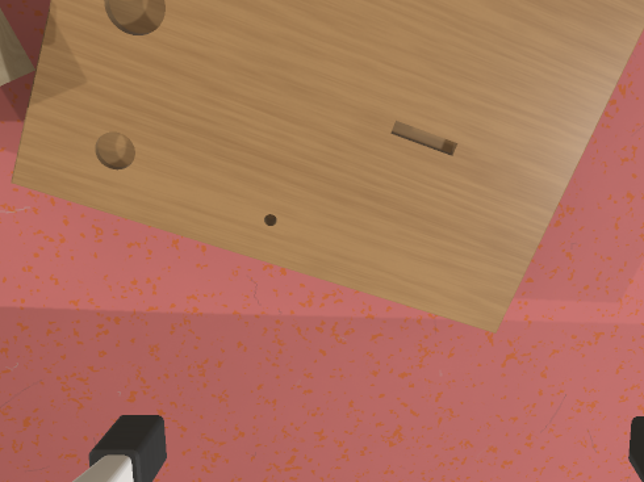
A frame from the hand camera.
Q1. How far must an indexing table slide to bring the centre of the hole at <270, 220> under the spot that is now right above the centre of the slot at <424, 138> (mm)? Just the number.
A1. 60

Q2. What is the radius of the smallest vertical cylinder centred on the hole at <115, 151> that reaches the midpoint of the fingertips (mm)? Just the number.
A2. 81

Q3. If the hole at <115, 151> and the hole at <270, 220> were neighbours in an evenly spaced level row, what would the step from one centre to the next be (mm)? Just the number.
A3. 55

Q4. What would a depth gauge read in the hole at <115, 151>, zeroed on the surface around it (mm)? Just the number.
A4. 4

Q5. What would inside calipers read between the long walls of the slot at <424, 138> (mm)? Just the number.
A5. 5

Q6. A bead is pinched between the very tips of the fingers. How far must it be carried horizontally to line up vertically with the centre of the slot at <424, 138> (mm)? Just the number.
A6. 35

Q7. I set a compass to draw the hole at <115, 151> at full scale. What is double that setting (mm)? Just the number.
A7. 13

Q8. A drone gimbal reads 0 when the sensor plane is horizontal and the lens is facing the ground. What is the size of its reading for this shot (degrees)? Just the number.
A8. 21

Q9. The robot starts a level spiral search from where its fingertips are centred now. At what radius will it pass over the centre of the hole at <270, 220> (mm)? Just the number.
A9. 29

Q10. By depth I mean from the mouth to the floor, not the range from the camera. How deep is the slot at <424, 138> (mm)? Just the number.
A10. 4

